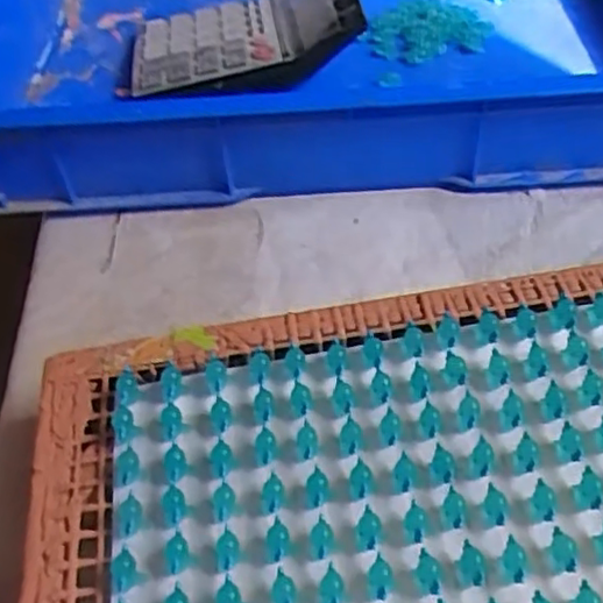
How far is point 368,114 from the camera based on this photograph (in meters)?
0.496

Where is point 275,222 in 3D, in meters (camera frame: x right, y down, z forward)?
(-0.019, -0.057, 0.547)

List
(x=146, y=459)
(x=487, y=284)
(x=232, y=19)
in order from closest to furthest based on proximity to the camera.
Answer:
(x=146, y=459), (x=487, y=284), (x=232, y=19)

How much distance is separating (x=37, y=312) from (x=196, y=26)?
0.311m

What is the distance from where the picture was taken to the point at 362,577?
32.3 cm

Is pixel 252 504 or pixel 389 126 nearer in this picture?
pixel 252 504

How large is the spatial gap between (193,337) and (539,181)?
29.2 centimetres

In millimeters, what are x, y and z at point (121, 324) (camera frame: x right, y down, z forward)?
(-118, 15, 492)

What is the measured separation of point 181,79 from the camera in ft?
1.968

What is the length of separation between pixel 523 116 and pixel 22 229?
4.359ft

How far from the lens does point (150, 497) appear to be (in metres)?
0.350

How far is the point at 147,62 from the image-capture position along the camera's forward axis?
64.1cm

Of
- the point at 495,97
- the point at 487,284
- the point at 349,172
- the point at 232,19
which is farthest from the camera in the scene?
the point at 232,19

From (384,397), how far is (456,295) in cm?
7.9

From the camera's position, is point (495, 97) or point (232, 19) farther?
point (232, 19)

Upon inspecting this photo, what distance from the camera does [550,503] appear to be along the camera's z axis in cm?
32.7

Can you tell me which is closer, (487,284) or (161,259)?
(487,284)

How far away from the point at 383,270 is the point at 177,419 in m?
0.210

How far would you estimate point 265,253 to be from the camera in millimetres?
536

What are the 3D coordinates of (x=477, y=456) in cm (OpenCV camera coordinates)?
(8.1, 7.1, 34.4)

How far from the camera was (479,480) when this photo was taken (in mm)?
349

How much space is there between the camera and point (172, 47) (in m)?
0.655

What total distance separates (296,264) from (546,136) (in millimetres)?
196
